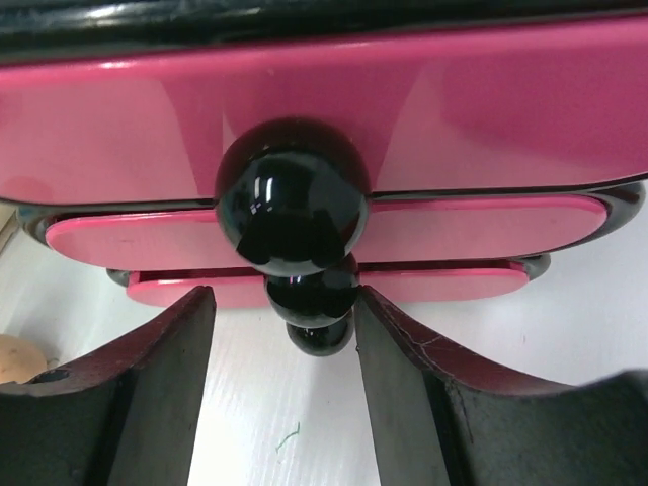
How far into the scene is the surface at (58,305), counting from the camera?
A: 23 cm B: 17 cm
=> A: 23 cm
How far into the scene is the surface at (123,120), counting from the camera?
A: 8 cm B: 13 cm
=> A: 8 cm
The surface at (38,43) is how far from the camera?
A: 7 cm B: 3 cm
=> A: 7 cm
the camera and the surface at (68,318) less than 42 cm apart?
A: Yes B: No
=> A: Yes
Say which is more distant from the camera: the surface at (633,123) or the surface at (577,312).
A: the surface at (577,312) B: the surface at (633,123)
=> A: the surface at (577,312)
how far the surface at (123,120) from the surface at (38,43)
A: 2 cm B: 4 cm
=> A: 2 cm
What depth would a depth sensor at the camera report for the surface at (318,284)?
A: 6 cm B: 13 cm
=> B: 13 cm
Calculate the distance from the surface at (58,305) to the surface at (318,284).
A: 18 cm B: 38 cm C: 78 cm
=> A: 18 cm
